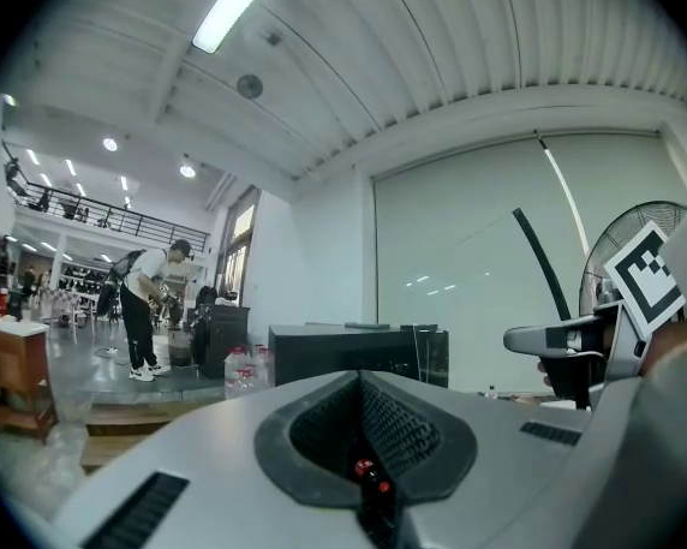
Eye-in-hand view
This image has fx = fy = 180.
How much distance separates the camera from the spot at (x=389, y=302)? 1677 millimetres.
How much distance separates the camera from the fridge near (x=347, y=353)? 371 millimetres.
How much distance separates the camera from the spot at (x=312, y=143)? 1988 millimetres.
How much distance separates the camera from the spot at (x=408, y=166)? 1798 millimetres.
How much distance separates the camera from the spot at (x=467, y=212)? 1353 millimetres.
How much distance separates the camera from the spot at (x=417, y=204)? 1677 millimetres.
